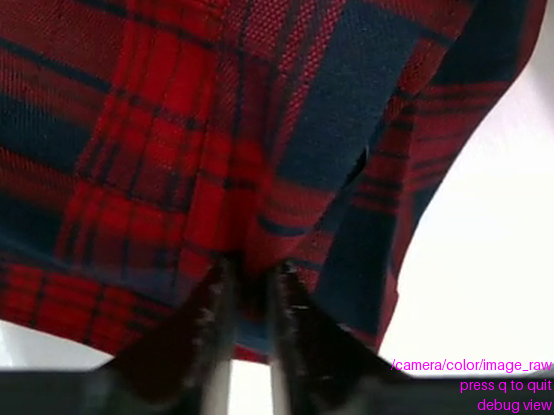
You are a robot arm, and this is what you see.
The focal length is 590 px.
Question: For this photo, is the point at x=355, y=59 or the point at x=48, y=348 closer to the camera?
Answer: The point at x=355, y=59

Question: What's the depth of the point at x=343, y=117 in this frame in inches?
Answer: Roughly 4.7 in

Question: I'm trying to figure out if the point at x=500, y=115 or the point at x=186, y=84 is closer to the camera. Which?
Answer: The point at x=186, y=84

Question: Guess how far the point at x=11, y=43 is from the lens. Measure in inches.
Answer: Roughly 5.3 in

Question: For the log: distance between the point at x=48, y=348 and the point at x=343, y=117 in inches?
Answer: Roughly 6.0 in

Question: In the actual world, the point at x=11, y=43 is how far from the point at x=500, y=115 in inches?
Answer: Roughly 7.9 in

